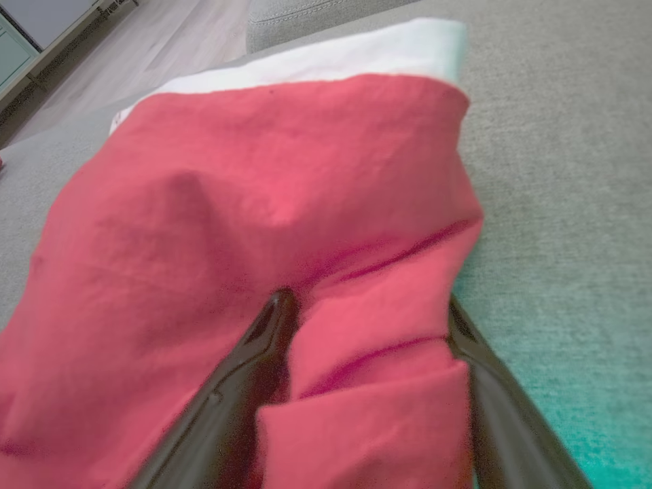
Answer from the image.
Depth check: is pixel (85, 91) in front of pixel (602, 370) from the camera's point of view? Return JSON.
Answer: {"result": false}
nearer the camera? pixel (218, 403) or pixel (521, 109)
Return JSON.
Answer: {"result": "pixel (218, 403)"}
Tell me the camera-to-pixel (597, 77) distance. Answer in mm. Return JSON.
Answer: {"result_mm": 120}
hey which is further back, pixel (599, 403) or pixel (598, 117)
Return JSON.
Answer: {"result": "pixel (598, 117)"}
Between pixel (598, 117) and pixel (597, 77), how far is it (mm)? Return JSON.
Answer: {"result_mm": 23}
